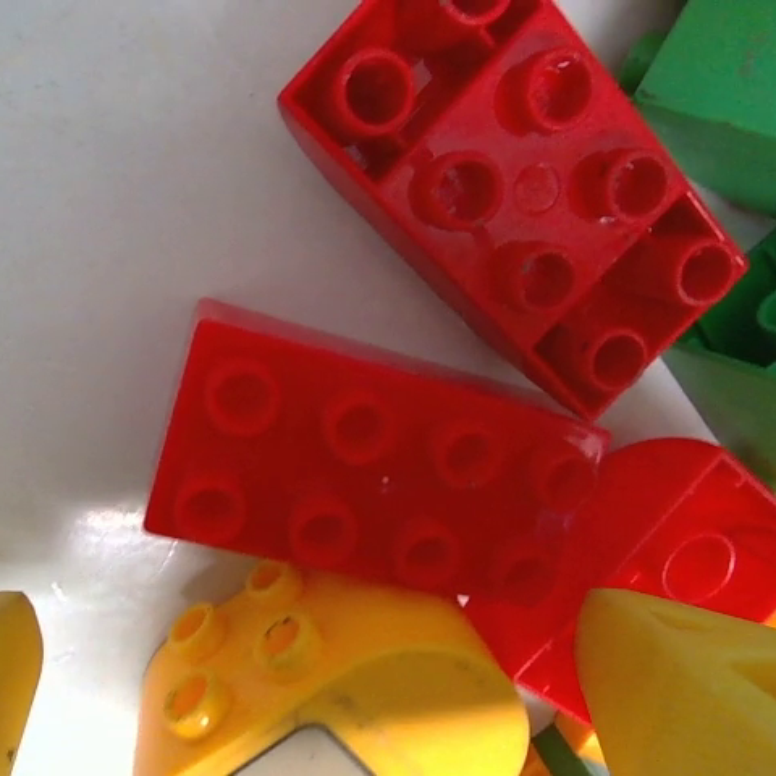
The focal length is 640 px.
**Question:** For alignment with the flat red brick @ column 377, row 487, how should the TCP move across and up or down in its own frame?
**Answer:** 1.0cm right, 2.0cm up

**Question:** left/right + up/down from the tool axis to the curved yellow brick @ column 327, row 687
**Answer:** 0.3cm right, 0.1cm down

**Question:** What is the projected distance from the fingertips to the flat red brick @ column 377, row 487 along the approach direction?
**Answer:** 0.7cm

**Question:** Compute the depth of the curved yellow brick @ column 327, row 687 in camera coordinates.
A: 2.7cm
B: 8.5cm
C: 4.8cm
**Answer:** B

